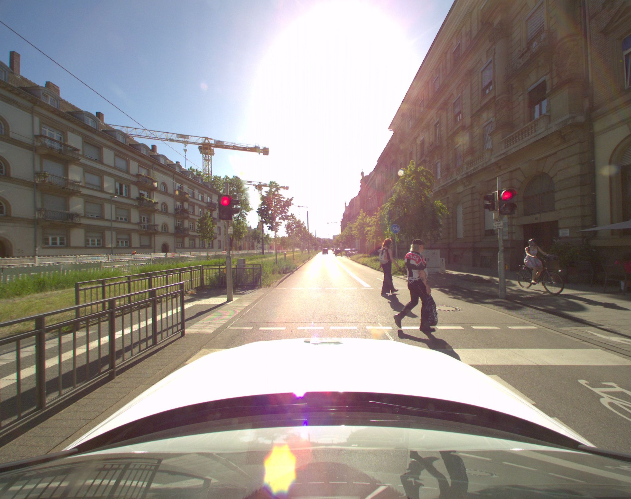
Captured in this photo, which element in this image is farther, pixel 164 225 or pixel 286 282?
pixel 164 225

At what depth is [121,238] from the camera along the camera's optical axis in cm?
2950

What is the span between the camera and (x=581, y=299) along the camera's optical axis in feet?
20.7

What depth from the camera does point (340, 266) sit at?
847 inches

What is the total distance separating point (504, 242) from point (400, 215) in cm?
600

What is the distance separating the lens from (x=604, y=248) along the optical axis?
8.93 metres

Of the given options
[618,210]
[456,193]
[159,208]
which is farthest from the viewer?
[159,208]

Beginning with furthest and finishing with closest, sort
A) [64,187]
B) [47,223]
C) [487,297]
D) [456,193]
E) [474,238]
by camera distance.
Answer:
1. [64,187]
2. [47,223]
3. [456,193]
4. [474,238]
5. [487,297]

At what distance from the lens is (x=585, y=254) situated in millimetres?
8855

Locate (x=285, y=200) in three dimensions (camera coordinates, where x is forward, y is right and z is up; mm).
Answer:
(16388, -2370, 3251)

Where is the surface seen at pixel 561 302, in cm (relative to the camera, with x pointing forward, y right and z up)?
(626, 641, -142)

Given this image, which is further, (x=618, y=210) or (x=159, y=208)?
(x=159, y=208)

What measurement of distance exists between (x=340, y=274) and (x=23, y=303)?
1304 centimetres

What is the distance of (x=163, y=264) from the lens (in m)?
17.6

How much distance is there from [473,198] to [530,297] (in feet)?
38.2

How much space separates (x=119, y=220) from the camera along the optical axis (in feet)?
95.7

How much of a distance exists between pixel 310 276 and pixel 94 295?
915 cm

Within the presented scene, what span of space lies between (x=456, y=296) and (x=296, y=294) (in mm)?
5257

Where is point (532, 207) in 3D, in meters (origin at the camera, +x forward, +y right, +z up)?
(12.25, 11.02, 2.06)

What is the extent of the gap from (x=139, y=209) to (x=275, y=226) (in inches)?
1029

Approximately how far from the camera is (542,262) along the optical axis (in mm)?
7502

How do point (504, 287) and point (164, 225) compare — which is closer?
point (504, 287)

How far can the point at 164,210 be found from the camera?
37.5 meters
